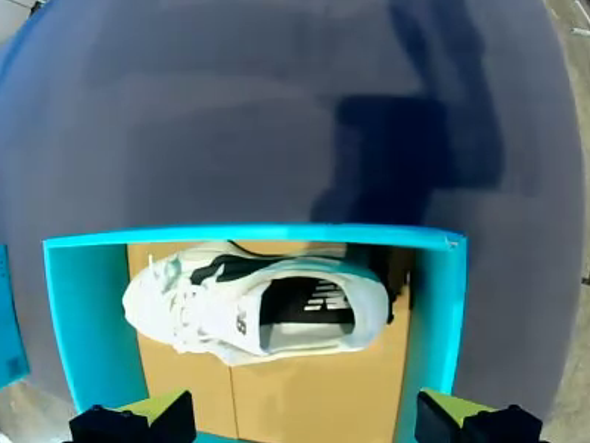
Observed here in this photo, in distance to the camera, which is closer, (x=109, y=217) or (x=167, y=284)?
(x=167, y=284)

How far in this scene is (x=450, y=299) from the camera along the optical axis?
0.182 m

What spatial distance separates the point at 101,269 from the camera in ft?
1.057

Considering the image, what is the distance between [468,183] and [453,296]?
0.177m

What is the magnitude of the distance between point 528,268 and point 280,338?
0.951 feet

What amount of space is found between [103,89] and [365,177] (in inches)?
16.48

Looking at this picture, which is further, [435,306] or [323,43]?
[323,43]

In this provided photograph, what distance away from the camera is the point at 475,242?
299mm

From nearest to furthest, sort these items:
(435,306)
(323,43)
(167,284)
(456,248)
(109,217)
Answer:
(456,248), (435,306), (167,284), (323,43), (109,217)

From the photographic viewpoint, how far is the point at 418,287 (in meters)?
0.286

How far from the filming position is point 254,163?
34.7 cm

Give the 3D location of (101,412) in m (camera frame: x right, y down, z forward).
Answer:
(-0.060, 0.054, 0.067)

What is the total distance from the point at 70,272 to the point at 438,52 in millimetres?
483

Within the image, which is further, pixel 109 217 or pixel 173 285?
pixel 109 217

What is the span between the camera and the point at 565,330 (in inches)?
10.58

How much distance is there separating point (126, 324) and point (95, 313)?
0.061m

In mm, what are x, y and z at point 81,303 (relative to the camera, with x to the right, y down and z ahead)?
(-242, 80, 284)

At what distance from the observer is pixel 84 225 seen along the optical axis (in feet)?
1.319

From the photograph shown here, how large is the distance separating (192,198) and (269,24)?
24.4 cm

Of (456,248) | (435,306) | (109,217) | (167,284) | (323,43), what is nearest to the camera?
(456,248)

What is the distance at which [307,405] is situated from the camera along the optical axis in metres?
0.327

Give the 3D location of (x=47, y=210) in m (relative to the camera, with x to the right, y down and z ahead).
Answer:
(-0.434, -0.042, 0.425)

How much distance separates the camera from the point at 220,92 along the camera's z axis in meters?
0.356
